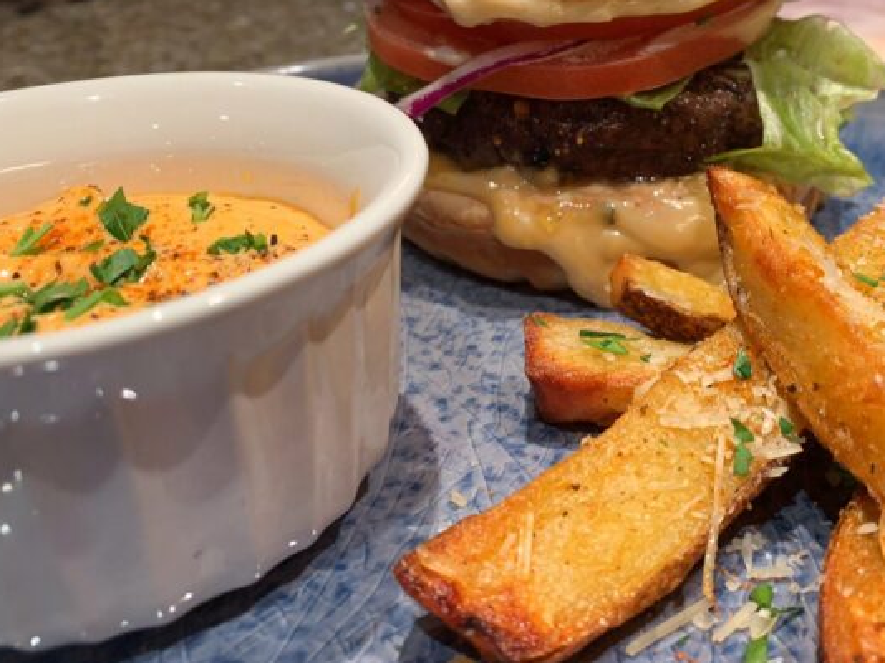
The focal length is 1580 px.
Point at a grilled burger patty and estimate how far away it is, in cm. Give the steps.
Location: (602, 130)
Opposite edges: (430, 143), (758, 120)
Span in the image = √((758 - 430)² + (143 - 120)²) = 329 px
True span ≈ 7.1 cm
Depth = focal length · true span / span in the image = 1580 · 7.1 / 329 = 34.1 cm
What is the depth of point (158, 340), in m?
0.221
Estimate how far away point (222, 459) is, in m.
0.238
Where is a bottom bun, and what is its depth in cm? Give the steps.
Location: (521, 266)
Opposite edges: (405, 232), (809, 212)
Span in the image = √((809 - 405)² + (232 - 212)²) = 404 px
True span ≈ 8.8 cm
Depth = focal length · true span / span in the image = 1580 · 8.8 / 404 = 34.4 cm
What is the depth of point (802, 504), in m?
0.272
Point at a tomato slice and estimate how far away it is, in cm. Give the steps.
Location: (572, 65)
Opposite edges: (370, 45), (741, 48)
Span in the image = √((741 - 370)² + (48 - 45)²) = 371 px
True span ≈ 7.9 cm
Depth = focal length · true span / span in the image = 1580 · 7.9 / 371 = 33.6 cm
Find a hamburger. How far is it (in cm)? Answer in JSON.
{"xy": [599, 20], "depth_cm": 32.6}
